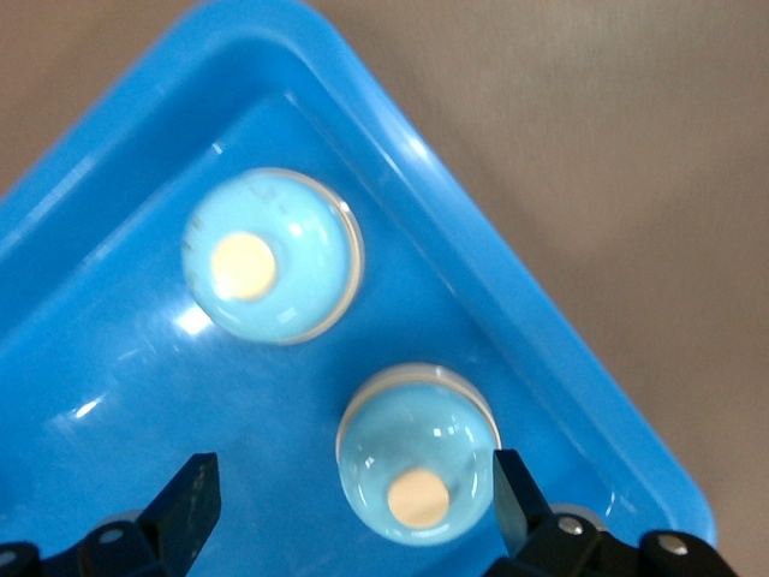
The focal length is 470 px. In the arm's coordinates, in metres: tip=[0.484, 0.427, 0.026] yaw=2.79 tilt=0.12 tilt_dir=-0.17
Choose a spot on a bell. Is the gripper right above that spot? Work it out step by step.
Bell: pixel (417, 470)
Going straight down, the gripper lands at: (356, 459)
Offset right in the image ≈ 0.022 m
Offset up in the image ≈ 0.002 m
Image right, in the arm's axes = (cos(yaw), sin(yaw)) = (cos(2.79), sin(2.79)) = (-0.939, 0.344)
Image up, in the arm's axes = (-sin(yaw), cos(yaw)) = (-0.344, -0.939)
Move = offset right * image right + offset up * image up = 0.022 * (-0.939, 0.344) + 0.002 * (-0.344, -0.939) = (-0.021, 0.006) m
Target = tip + move = (0.484, 0.427) + (-0.021, 0.006) = (0.463, 0.433) m
Length of the move = sqrt((-0.021)^2 + 0.006^2) = 0.022 m
Lined up (within 0.02 m)? 0.022 >= 0.02, so no
